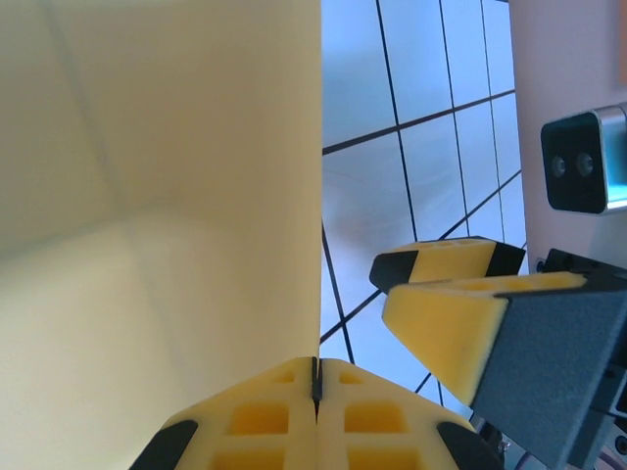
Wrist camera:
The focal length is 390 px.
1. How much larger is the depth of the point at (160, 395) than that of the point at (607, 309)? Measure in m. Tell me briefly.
Around 0.043 m, I think.
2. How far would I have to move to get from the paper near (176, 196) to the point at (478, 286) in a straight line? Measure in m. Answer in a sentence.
I'd say 0.117 m.
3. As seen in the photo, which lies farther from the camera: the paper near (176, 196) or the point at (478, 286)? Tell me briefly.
The paper near (176, 196), by depth.
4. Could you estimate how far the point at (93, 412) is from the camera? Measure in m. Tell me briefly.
About 0.134 m.
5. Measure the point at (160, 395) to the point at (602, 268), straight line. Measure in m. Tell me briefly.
Close to 0.176 m.
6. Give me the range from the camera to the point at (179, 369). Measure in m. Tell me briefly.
0.157 m from the camera.
